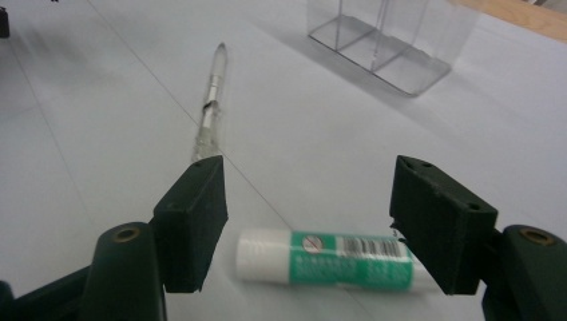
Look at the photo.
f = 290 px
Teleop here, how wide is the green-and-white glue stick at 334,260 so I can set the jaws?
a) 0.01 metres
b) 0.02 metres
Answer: b)
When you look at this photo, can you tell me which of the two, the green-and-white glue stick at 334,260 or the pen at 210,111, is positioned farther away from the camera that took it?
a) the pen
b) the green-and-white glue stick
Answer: a)
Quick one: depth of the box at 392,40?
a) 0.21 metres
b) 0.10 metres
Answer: a)
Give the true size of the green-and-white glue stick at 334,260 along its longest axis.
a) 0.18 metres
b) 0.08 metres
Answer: b)
